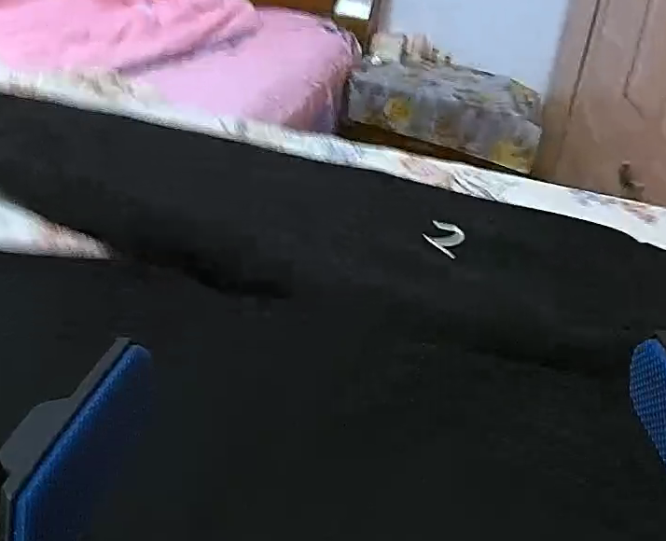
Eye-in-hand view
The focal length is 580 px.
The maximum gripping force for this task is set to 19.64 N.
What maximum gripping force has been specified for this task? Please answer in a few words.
19.64 N
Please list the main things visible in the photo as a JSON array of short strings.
["black fabric", "white logo", "floral cloth", "pink bedding", "patterned covering on a low piece of furniture", "wooden door panel", "blue gripper pads"]
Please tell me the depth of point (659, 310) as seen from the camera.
About 35.2 cm.
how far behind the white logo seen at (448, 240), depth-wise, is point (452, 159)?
It's 112.4 cm deeper.
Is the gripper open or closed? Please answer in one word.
Open
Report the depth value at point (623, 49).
100.9 cm, roughly.
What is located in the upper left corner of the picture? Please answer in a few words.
Pink bedding
